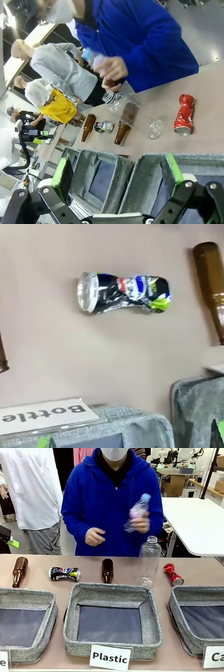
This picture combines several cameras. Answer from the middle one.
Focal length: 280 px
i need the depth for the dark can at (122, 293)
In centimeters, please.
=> Roughly 37.7 cm from the viewpoint.
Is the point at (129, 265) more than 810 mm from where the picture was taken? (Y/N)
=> N
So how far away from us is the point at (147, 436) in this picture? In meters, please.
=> It's about 0.371 m away.
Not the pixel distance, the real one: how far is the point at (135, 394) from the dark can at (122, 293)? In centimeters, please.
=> Somewhere around 14.9 cm.
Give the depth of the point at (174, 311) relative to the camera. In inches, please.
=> It's about 18.6 in away.
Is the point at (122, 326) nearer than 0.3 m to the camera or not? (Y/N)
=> N
